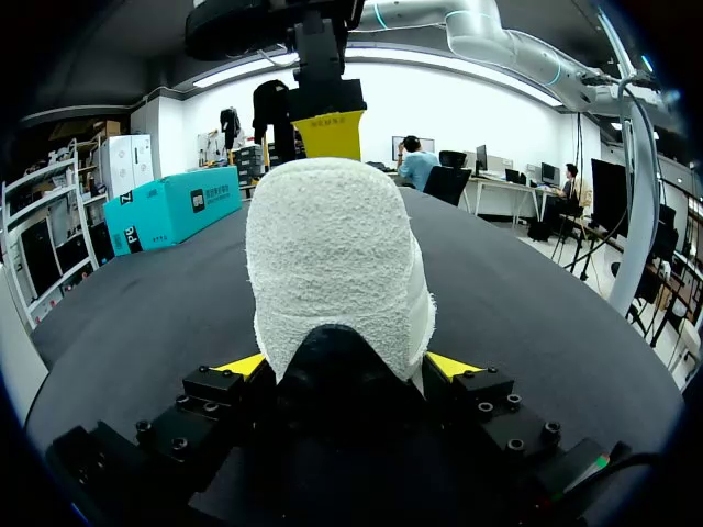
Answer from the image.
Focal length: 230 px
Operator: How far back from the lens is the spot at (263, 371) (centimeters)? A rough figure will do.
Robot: 9 centimeters
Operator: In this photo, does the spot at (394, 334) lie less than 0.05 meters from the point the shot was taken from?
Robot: Nope
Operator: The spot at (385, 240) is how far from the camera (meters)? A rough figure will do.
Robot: 0.07 meters
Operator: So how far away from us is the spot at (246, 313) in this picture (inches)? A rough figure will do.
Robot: 7 inches
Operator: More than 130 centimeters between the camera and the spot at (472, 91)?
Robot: Yep
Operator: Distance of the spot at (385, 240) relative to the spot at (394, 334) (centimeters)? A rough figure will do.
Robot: 3 centimeters
